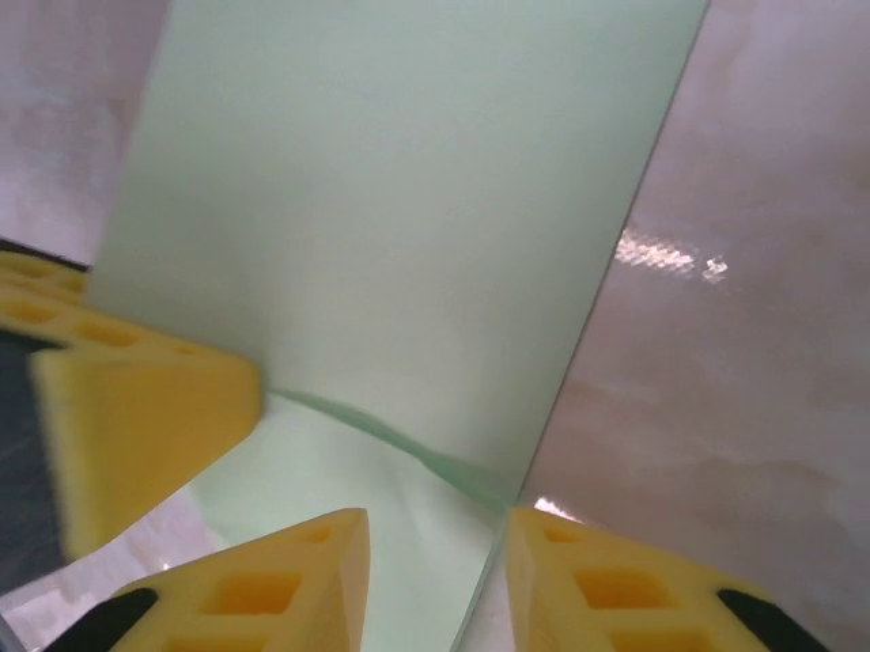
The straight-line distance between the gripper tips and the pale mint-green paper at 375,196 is 7.2cm.
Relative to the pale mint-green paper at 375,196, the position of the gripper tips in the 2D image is lower.
